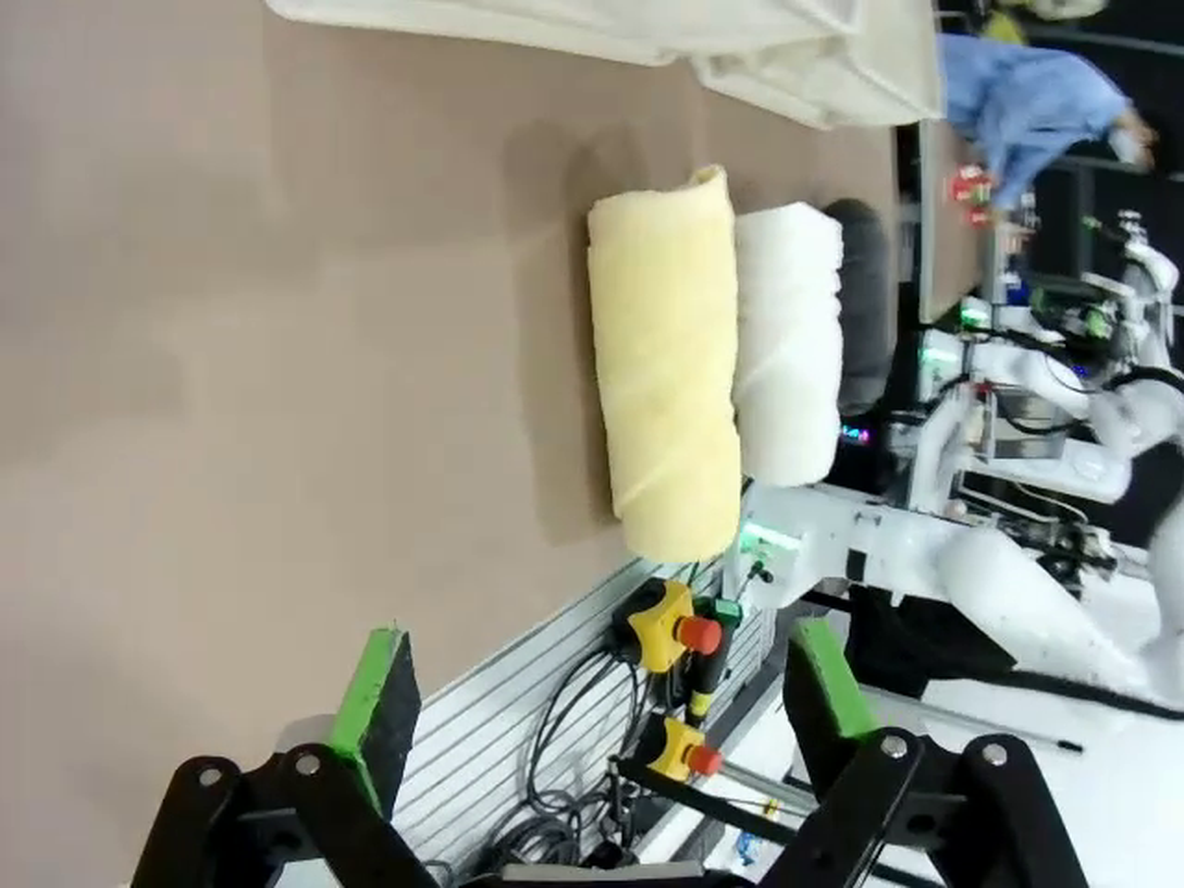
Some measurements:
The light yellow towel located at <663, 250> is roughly 3 in across.
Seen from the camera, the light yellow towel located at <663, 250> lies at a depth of 13 in.
